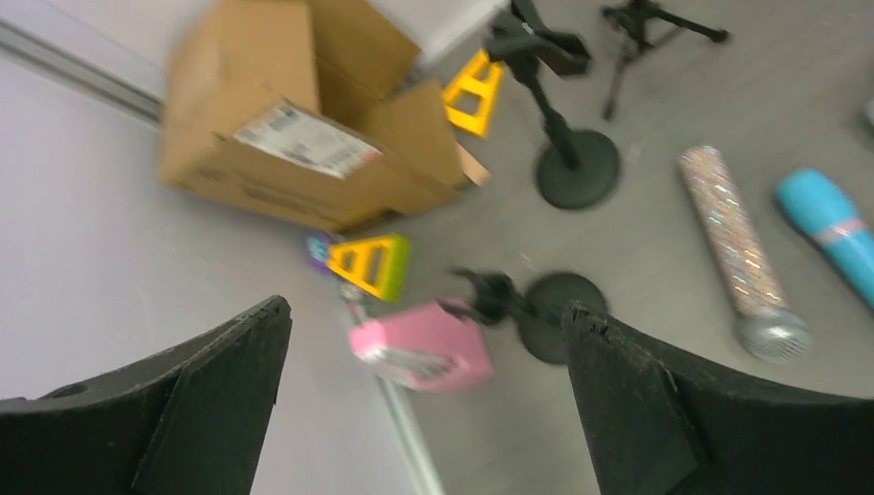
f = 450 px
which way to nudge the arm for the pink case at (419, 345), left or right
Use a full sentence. Relative to my fingers, the pink case is on my left.
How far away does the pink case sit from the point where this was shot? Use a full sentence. Measured from the camera, the pink case is 473 mm away.
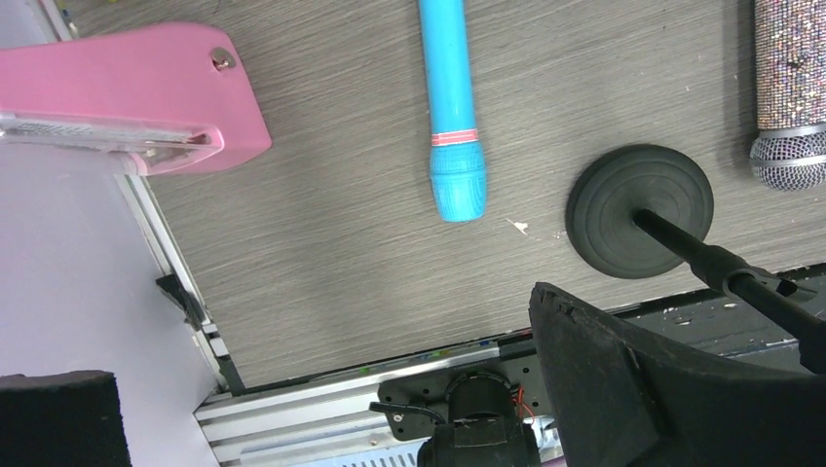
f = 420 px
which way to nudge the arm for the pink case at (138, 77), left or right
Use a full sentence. Relative to my fingers, the pink case is on my left.
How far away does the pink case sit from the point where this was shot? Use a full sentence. Measured from the camera, the pink case is 239 mm away.
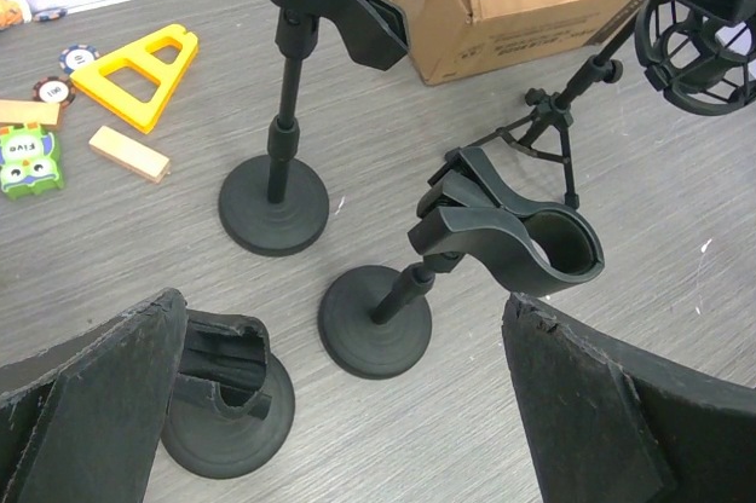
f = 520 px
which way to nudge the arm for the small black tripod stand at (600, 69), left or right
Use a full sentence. Relative to my fingers, the small black tripod stand at (600, 69) is on my right.
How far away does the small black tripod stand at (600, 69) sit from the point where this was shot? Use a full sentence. Measured from the camera, the small black tripod stand at (600, 69) is 471 mm away.
